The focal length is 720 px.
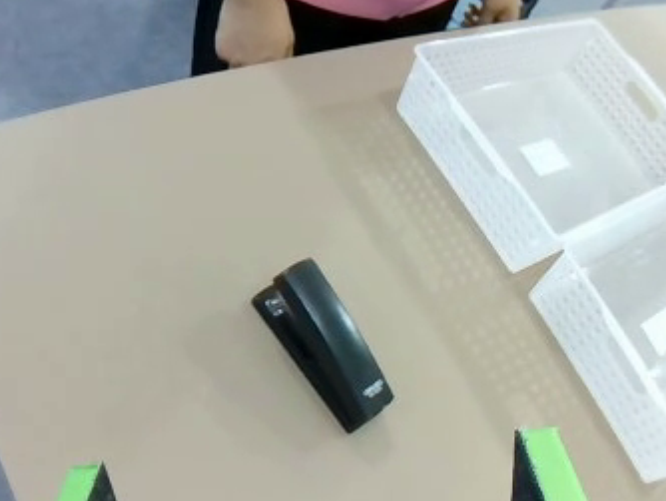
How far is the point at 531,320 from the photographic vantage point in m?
0.599

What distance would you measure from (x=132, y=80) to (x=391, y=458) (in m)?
1.507

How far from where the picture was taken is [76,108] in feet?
1.816

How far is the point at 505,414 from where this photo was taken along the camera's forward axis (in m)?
0.541

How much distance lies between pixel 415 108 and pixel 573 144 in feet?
0.673

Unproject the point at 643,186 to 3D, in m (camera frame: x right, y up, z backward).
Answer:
(0.343, 0.070, -0.749)

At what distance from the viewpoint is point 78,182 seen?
52.0 centimetres

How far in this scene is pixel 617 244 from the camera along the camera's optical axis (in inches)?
26.10

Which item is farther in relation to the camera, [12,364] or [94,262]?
[94,262]

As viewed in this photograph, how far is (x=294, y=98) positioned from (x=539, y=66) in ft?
0.984

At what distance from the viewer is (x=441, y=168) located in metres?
0.651

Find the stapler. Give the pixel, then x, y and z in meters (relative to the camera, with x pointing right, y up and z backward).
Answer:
(324, 346), at (-0.005, -0.062, -0.467)

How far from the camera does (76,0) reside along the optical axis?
186.3cm

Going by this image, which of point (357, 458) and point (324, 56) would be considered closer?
point (357, 458)

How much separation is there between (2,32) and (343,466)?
1.693 meters

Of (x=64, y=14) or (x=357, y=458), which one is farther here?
(x=64, y=14)

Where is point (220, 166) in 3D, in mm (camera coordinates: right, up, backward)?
(-89, 67, -572)

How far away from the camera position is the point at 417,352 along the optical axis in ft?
1.786
